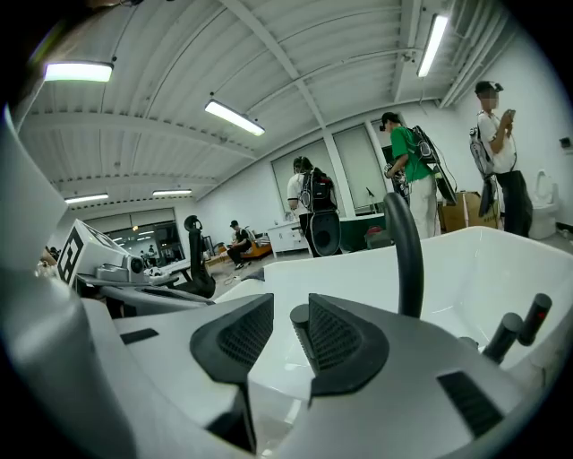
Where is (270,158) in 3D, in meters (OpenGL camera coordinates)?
(-0.500, 1.923, -3.480)

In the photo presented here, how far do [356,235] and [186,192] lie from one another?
478.4cm

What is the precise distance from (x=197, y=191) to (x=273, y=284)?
5544 mm

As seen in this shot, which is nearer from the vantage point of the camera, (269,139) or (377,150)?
(377,150)

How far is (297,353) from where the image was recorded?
0.66m

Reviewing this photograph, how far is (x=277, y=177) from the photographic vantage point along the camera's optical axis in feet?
11.80

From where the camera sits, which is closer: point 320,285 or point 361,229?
point 320,285

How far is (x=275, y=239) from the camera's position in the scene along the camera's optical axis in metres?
3.29

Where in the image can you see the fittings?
(519,325)

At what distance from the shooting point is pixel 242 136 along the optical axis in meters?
2.59

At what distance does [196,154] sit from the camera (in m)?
2.59

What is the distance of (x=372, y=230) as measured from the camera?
1730 mm

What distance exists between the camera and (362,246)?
2.28 metres

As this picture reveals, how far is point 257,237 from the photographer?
4.07 meters

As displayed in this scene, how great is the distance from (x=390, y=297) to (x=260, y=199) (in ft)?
12.26

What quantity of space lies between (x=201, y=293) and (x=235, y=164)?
377.3 cm

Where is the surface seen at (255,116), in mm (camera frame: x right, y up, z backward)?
(-628, 2106, -2084)

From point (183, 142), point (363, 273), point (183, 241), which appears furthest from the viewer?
point (183, 241)

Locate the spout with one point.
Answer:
(407, 261)
